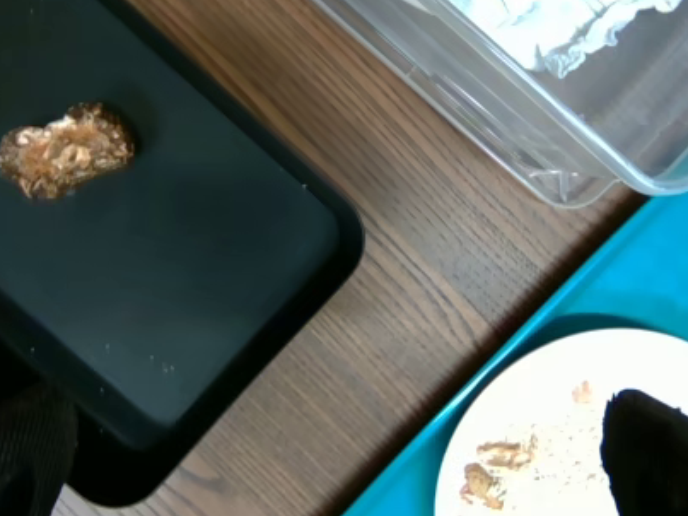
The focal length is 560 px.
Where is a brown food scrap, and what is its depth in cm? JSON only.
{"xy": [53, 156], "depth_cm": 27.2}
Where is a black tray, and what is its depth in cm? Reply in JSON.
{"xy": [128, 293], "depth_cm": 29.6}
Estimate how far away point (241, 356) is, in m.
0.299
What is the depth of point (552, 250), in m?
0.305
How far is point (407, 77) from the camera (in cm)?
29.7
